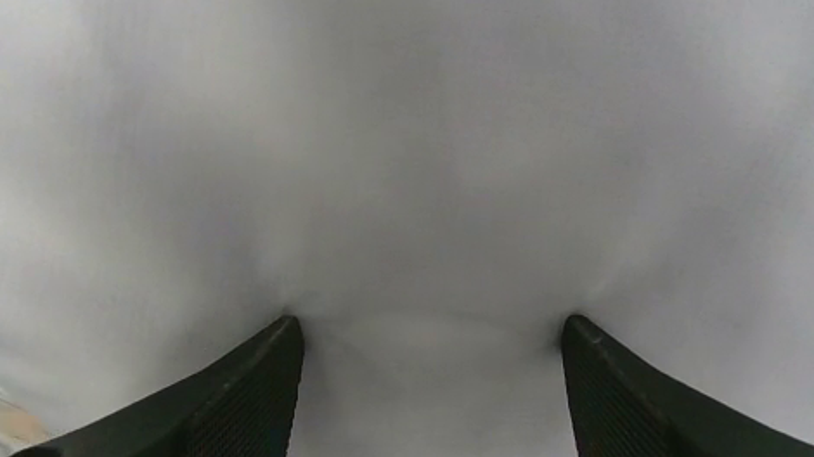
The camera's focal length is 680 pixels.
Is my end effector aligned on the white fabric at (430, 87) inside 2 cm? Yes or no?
No.

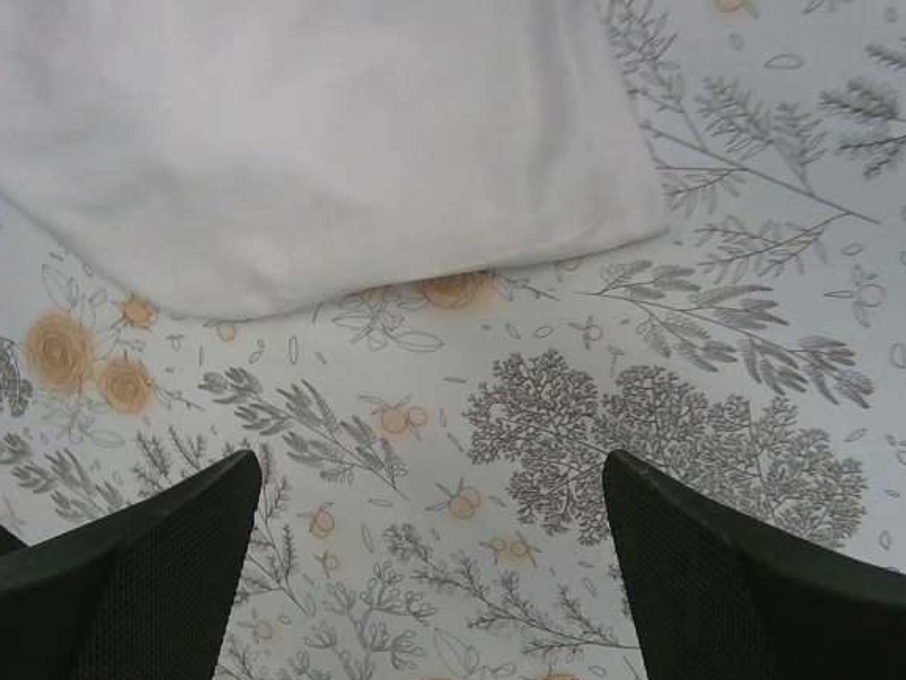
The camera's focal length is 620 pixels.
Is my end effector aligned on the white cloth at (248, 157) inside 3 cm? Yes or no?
No.

